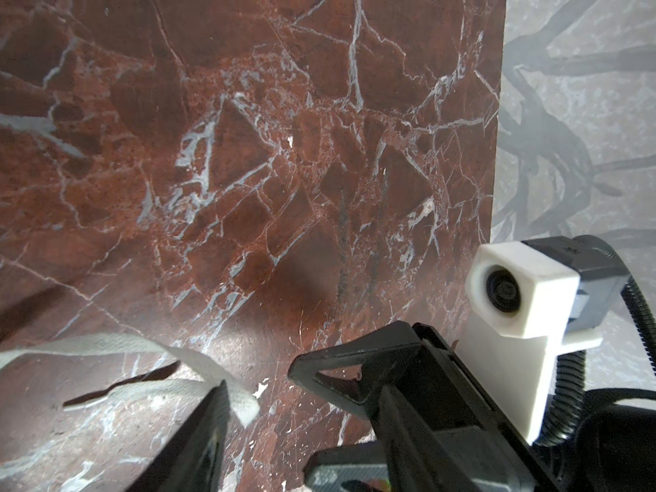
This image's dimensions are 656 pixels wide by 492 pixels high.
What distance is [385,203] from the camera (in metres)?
0.260

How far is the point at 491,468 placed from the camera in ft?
0.386

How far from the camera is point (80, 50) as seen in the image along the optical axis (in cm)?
10.5

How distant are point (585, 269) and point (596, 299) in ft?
0.044

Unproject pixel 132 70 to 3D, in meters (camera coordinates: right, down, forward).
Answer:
(-0.090, -0.075, 0.118)

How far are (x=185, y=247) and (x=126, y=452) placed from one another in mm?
112

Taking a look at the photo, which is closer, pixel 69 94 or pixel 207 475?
pixel 207 475

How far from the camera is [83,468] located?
5.15 inches

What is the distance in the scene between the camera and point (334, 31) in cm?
18.9

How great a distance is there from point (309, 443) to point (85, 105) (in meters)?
0.277

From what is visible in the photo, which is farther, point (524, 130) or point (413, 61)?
point (524, 130)

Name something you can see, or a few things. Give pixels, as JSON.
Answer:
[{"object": "lace", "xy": [125, 345]}]

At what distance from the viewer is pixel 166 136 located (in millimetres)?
131

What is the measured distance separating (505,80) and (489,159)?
13.6cm

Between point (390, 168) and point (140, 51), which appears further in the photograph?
point (390, 168)

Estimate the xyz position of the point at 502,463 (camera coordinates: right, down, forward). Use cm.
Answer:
(7.1, 8.3, 12.0)

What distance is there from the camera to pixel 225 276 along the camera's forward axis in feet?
0.544

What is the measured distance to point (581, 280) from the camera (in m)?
0.111
